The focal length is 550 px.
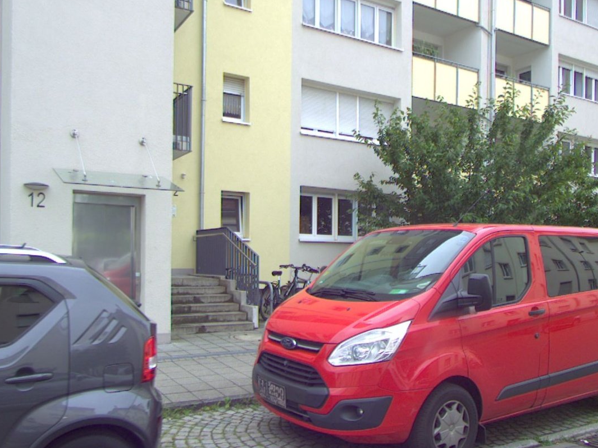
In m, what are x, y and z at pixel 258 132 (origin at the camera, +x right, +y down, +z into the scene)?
(-1.05, -2.23, 14.14)

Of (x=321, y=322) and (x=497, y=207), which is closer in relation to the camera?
(x=321, y=322)

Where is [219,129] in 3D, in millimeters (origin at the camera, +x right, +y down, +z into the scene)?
(-1947, -2216, 13607)

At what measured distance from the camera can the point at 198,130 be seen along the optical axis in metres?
13.2

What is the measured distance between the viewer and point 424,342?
14.0 ft

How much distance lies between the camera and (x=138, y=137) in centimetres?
842

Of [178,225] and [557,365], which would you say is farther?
[178,225]

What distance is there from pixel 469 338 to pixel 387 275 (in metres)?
0.85

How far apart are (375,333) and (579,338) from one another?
254 cm

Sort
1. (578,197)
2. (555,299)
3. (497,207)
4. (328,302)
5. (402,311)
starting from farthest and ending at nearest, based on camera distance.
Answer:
(578,197)
(497,207)
(555,299)
(328,302)
(402,311)

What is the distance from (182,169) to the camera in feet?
42.7

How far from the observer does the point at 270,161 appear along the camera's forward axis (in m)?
14.3

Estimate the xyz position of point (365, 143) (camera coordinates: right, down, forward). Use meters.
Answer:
(1.88, -2.19, 15.95)

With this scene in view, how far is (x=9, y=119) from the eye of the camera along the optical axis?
7480mm

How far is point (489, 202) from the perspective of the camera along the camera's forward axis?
12347 mm

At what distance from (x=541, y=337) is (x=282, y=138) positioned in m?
10.3

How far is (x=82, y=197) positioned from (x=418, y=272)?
18.3 ft

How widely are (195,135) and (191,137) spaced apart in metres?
0.10

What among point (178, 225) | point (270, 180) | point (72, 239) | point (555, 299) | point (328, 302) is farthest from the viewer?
point (270, 180)

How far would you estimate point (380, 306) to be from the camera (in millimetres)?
4326

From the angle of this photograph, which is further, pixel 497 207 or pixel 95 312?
pixel 497 207

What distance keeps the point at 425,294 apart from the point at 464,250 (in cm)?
63

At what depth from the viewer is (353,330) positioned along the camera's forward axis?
4261mm
